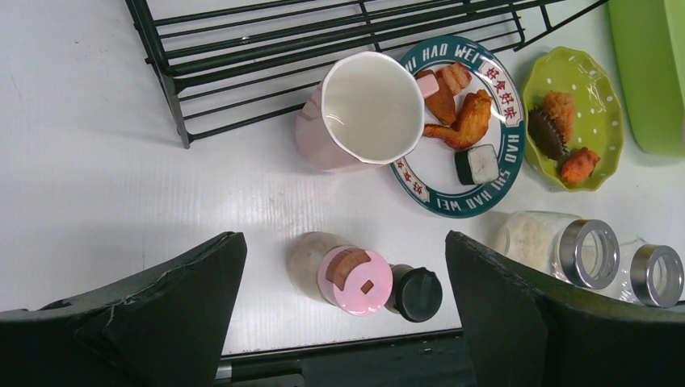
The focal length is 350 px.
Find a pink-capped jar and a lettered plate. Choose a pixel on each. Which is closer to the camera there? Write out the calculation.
Pink-capped jar: pixel (341, 273), depth ≈ 24.3 cm
Lettered plate: pixel (424, 169), depth ≈ 38.9 cm
Compare the depths: 24.3 < 38.9
Closer to the camera: pink-capped jar
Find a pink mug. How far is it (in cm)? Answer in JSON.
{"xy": [360, 118], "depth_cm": 32.2}
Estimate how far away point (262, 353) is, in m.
0.32
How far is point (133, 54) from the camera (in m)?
0.29
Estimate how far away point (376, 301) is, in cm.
24.8
